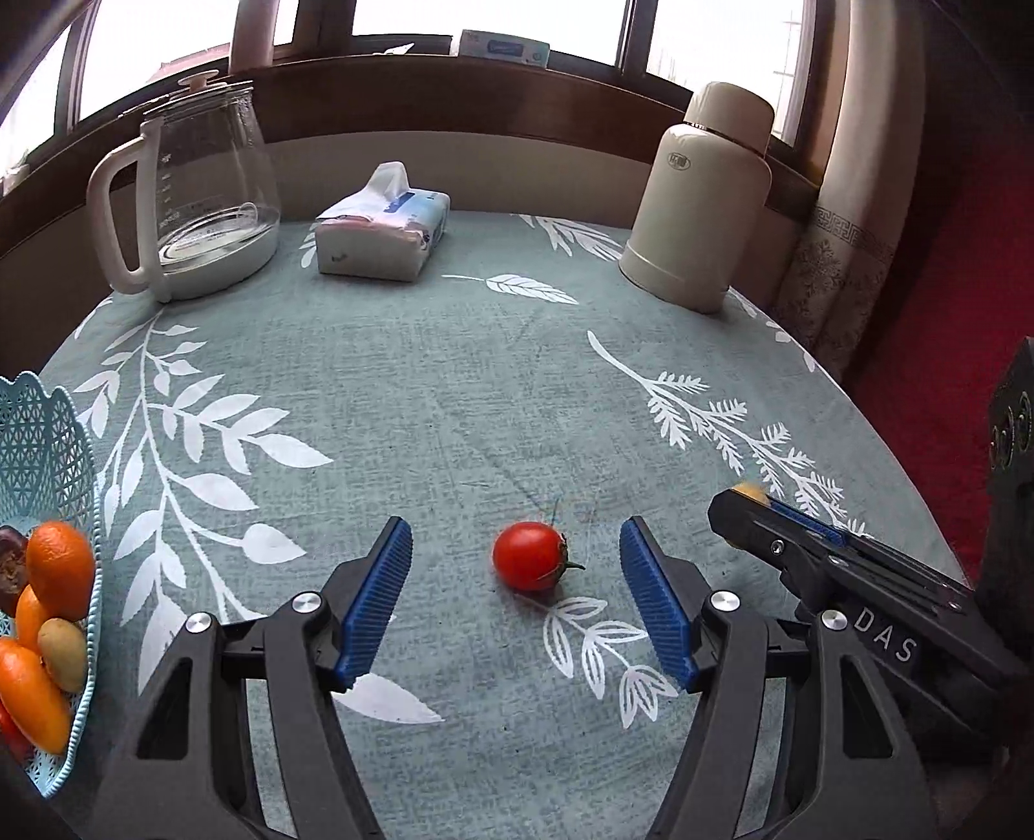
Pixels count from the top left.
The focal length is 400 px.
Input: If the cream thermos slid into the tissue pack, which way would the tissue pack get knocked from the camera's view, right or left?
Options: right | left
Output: left
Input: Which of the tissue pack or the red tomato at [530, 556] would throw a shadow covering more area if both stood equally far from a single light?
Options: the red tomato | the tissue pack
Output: the tissue pack
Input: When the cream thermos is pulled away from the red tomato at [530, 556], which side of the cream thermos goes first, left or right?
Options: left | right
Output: right
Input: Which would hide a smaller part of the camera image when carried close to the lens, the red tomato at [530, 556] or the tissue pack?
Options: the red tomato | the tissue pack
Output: the red tomato
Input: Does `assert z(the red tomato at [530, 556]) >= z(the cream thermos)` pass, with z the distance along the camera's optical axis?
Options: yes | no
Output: no
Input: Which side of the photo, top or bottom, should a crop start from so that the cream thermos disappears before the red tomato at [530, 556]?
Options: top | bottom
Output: top
